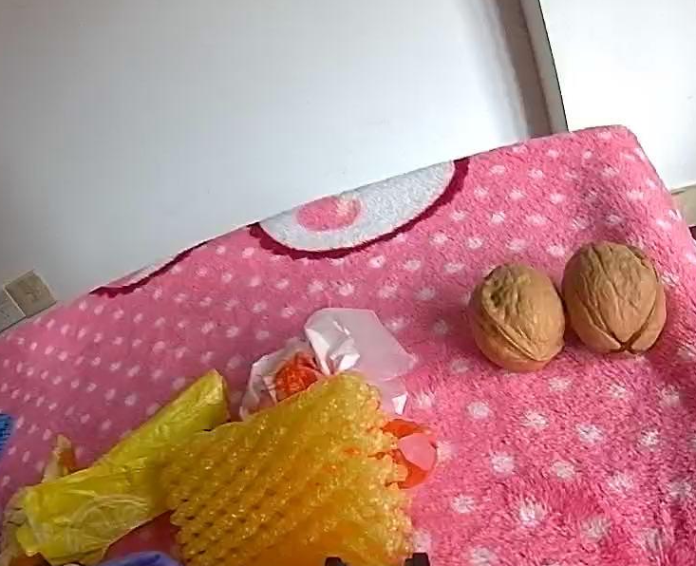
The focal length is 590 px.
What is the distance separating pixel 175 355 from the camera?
26.5cm

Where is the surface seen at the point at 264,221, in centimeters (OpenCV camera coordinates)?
(-4.4, -3.3, 30.9)

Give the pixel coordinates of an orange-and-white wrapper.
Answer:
(326, 364)

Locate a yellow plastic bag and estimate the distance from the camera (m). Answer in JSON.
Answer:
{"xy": [117, 478], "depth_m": 0.177}

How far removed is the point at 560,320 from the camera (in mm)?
170

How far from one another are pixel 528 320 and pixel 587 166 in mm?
122

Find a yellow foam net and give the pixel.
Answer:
[288,506]

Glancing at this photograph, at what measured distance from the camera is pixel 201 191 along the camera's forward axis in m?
1.009

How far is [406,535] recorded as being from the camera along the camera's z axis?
0.382 ft

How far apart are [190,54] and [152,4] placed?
0.109 metres

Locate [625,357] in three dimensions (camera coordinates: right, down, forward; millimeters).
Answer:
(88, 21, 172)

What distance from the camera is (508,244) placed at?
9.35 inches

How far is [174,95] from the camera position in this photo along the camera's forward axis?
909 mm

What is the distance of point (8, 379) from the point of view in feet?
1.058

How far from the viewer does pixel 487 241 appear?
0.797ft

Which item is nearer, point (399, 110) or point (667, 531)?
point (667, 531)

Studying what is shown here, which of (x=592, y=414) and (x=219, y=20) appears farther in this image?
(x=219, y=20)

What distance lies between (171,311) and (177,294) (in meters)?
0.011

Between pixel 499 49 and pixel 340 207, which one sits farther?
pixel 499 49

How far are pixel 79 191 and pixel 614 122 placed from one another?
90.6 cm
